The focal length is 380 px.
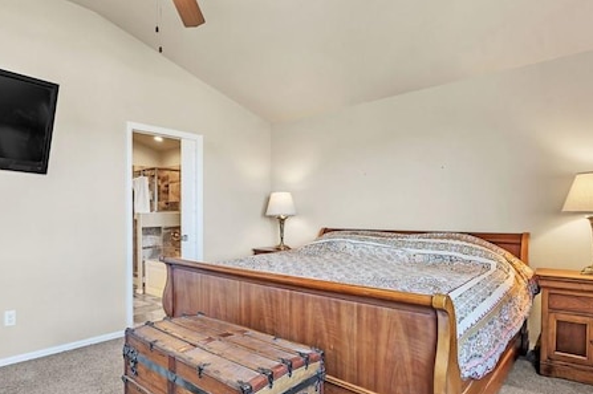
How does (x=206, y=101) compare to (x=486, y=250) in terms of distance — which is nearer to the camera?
(x=486, y=250)

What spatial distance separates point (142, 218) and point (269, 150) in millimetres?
2263

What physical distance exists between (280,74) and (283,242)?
6.87 ft

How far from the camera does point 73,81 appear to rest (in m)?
3.28

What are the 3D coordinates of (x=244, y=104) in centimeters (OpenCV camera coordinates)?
(-67, -115, 484)

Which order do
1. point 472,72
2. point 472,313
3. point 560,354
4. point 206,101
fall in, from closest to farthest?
point 472,313 → point 560,354 → point 472,72 → point 206,101

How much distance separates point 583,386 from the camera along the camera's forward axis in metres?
2.73

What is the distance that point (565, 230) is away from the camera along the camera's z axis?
3.31 meters

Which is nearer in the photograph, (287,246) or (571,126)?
(571,126)

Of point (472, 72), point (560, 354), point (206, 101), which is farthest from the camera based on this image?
point (206, 101)

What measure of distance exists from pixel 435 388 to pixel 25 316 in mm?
3095

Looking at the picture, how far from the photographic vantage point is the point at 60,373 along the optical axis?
2649 millimetres

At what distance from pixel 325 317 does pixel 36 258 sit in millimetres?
2549

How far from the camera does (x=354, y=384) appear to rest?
1815 millimetres

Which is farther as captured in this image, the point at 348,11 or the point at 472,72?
the point at 472,72

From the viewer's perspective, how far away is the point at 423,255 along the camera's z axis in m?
3.18

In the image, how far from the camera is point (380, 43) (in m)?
3.42

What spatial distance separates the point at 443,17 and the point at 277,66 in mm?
1575

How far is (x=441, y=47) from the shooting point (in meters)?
3.38

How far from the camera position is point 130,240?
3649 mm

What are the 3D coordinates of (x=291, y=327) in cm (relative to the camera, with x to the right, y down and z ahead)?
(-4, 71, 206)

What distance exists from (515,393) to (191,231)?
3.26 metres

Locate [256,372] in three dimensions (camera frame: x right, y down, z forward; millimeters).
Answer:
(-160, 690, 1459)
